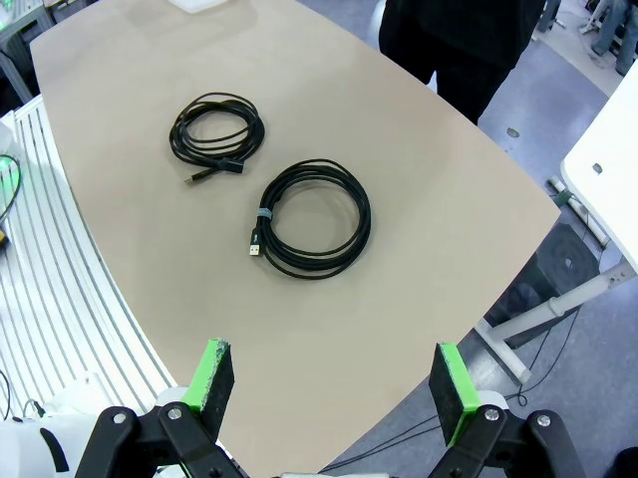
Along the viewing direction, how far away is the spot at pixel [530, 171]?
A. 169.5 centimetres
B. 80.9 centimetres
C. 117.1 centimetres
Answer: A. 169.5 centimetres
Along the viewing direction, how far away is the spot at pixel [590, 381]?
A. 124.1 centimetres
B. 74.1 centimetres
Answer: A. 124.1 centimetres
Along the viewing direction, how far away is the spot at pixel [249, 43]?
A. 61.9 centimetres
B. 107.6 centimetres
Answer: A. 61.9 centimetres
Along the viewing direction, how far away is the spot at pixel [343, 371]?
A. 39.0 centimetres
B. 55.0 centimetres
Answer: A. 39.0 centimetres
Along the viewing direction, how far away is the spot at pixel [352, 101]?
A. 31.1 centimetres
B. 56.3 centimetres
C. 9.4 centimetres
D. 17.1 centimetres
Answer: B. 56.3 centimetres
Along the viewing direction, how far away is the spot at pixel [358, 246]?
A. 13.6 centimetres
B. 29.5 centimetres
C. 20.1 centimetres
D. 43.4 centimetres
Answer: D. 43.4 centimetres
